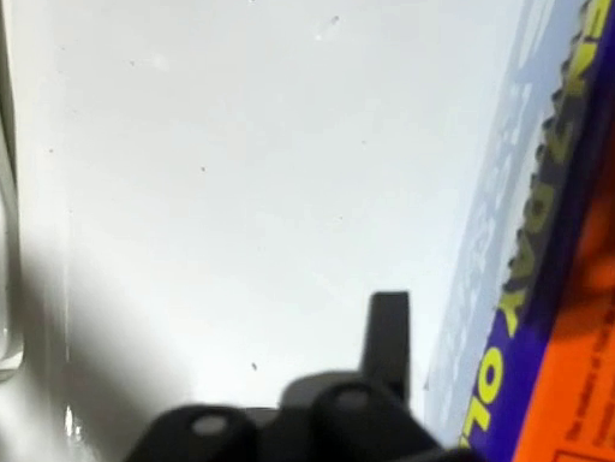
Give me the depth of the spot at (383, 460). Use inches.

4.2

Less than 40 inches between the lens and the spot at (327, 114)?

yes

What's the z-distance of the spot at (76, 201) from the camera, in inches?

18.8

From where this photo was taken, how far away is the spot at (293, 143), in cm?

45.1

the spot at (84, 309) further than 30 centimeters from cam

yes

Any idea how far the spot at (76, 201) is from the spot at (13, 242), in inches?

1.9

